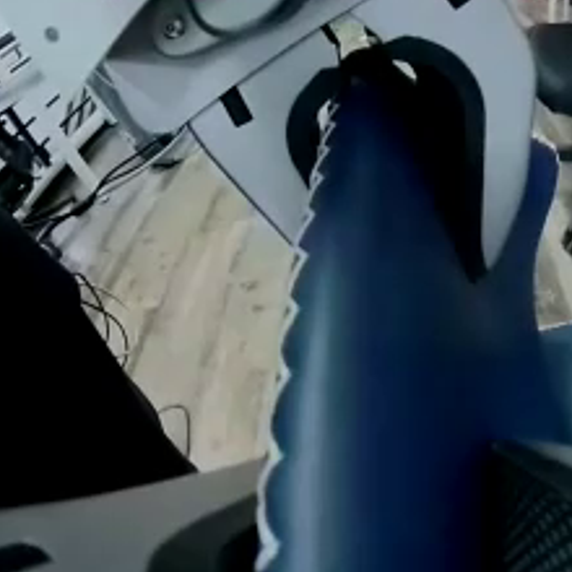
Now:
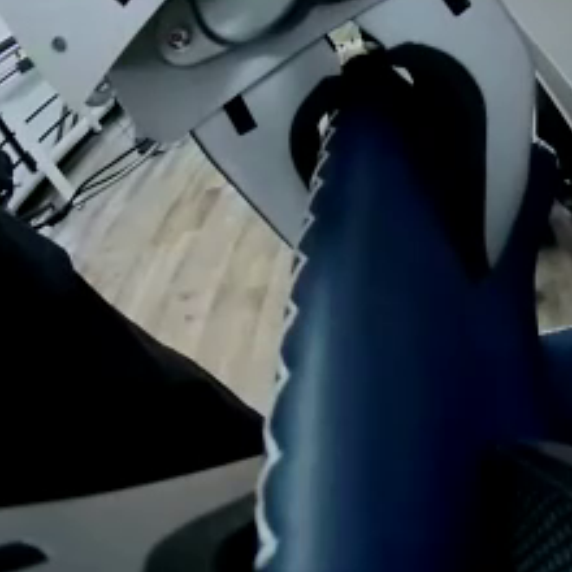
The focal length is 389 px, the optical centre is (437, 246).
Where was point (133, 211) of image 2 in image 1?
[171, 201]
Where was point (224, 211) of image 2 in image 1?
hidden
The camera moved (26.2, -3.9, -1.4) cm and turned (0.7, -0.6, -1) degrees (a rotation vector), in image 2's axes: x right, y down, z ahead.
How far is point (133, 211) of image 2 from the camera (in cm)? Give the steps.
Match in image 1: (171, 201)
Lens distortion: too large to triangulate
Estimated depth ≈ 155.0 cm
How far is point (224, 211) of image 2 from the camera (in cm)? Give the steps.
Match in image 1: hidden, so can't triangulate
Estimated depth ≈ 143.7 cm
